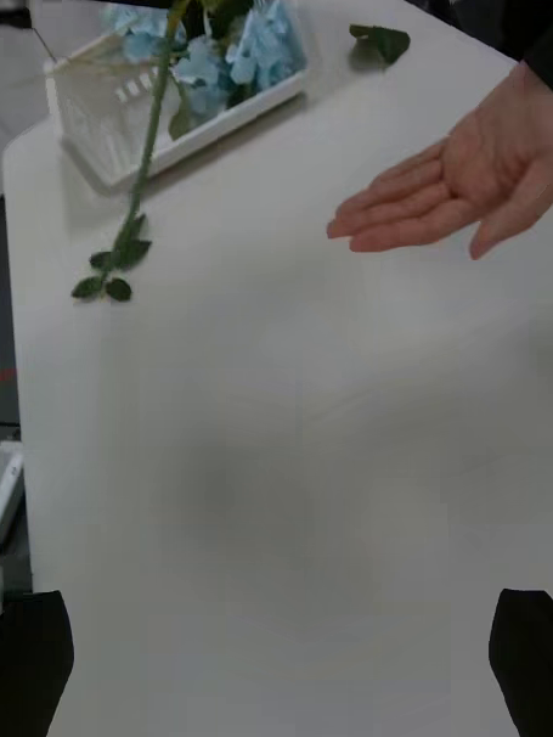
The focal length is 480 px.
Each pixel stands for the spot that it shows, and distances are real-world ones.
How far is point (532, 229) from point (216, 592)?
433 mm

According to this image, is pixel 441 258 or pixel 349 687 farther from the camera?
pixel 441 258

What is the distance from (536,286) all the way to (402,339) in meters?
0.12

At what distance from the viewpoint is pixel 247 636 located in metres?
0.36

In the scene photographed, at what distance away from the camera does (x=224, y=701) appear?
33.9 centimetres

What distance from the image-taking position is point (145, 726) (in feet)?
1.14

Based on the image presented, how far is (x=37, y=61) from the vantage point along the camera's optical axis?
5.938 feet

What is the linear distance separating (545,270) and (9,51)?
2.15 m

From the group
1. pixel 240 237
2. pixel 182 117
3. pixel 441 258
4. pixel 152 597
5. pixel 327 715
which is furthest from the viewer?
pixel 182 117

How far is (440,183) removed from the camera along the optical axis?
29.6 centimetres

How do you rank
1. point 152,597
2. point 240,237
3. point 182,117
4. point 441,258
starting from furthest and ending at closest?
point 182,117 > point 240,237 > point 441,258 > point 152,597

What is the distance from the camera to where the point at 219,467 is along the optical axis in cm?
43.4

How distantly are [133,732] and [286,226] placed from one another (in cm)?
50.1

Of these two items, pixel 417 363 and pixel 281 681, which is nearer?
pixel 281 681

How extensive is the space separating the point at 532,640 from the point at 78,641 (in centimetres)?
41.7

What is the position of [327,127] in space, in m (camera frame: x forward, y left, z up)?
(0.634, -0.068, 0.321)

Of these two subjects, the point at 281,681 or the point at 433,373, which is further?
the point at 433,373

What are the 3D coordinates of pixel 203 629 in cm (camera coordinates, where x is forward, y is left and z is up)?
(36.8, 5.7, -20.3)

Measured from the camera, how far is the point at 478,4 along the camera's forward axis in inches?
71.41

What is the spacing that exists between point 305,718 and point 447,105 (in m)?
0.64

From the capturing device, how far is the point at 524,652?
0.288ft

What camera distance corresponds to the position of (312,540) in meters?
0.38

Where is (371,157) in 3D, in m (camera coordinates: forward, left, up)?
(0.577, -0.114, 0.255)
